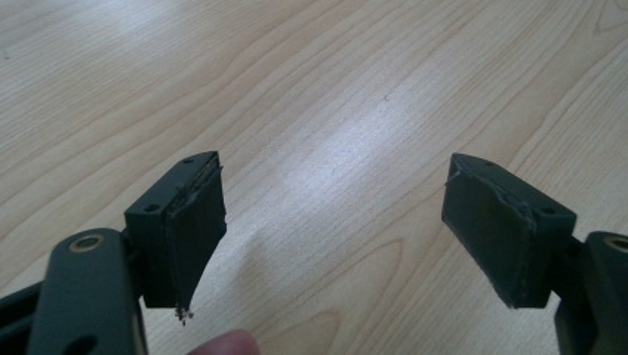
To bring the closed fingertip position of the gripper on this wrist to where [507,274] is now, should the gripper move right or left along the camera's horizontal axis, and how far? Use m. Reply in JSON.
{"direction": "right", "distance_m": 0.043}

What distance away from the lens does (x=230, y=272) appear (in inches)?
5.10

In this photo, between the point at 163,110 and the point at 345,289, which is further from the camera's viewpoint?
the point at 163,110

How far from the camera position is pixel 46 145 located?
150 mm

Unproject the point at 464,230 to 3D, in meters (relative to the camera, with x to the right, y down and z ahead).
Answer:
(0.046, 0.016, 0.098)

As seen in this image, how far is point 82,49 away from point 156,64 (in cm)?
4.3

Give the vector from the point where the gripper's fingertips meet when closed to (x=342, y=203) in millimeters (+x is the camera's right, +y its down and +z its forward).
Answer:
(8, 16, 35)

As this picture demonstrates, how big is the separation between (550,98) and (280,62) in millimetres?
145

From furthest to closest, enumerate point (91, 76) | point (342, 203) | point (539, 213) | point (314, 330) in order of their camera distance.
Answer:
1. point (91, 76)
2. point (342, 203)
3. point (314, 330)
4. point (539, 213)

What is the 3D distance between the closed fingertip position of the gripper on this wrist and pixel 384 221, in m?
0.047

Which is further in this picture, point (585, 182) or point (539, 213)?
point (585, 182)

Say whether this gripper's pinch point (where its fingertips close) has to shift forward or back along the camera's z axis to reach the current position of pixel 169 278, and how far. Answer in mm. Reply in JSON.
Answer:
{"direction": "back", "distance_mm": 34}

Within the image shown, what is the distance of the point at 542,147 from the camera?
15.6cm

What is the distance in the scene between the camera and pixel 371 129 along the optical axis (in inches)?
6.22

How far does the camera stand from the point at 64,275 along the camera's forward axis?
0.060m

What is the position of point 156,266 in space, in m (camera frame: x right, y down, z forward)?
(-0.036, 0.020, 0.073)

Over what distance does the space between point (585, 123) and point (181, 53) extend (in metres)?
0.215

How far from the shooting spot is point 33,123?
15.5 centimetres

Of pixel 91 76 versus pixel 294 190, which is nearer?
pixel 294 190

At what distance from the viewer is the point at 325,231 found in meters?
0.137

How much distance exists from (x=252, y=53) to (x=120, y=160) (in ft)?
0.284

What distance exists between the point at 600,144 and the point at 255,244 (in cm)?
17.4

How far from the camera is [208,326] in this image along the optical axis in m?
0.121

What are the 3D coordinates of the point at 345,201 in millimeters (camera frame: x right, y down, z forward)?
(14, 11, 143)

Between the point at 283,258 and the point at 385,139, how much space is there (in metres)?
0.074

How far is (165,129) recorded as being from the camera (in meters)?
0.155

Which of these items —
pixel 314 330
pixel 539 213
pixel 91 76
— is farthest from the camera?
pixel 91 76
